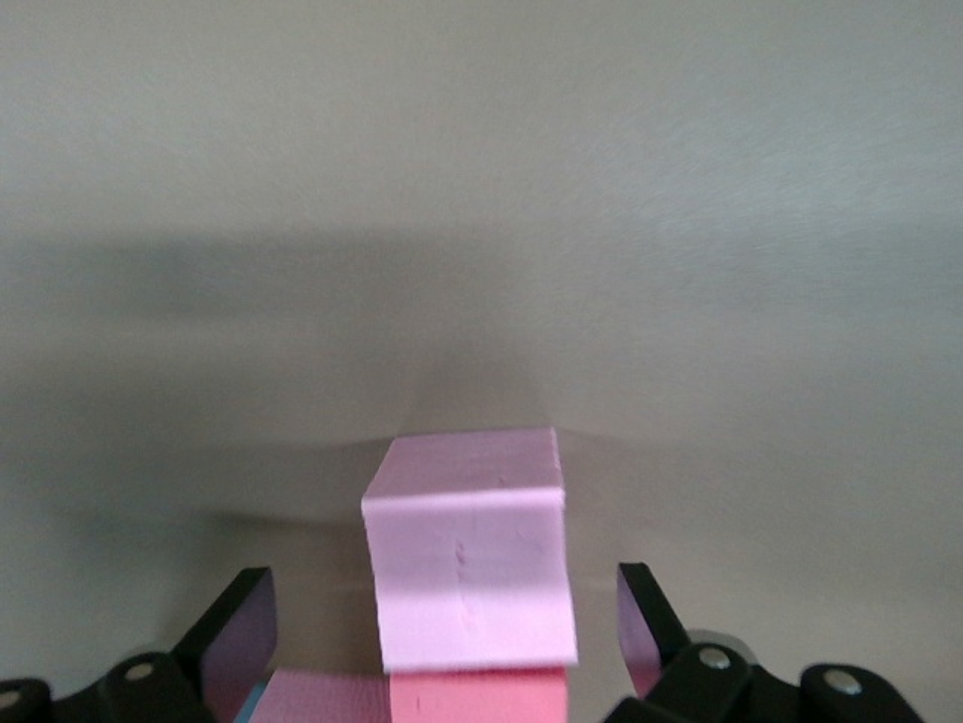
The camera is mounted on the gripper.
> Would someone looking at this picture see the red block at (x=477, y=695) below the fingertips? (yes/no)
Yes.
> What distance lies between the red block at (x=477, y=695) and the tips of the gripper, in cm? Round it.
Roughly 6 cm.
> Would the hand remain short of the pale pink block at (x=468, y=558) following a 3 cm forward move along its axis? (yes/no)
No.
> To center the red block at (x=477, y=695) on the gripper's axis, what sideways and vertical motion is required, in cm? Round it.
1 cm to the right, then 5 cm down.
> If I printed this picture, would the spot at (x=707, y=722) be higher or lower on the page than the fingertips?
Lower.
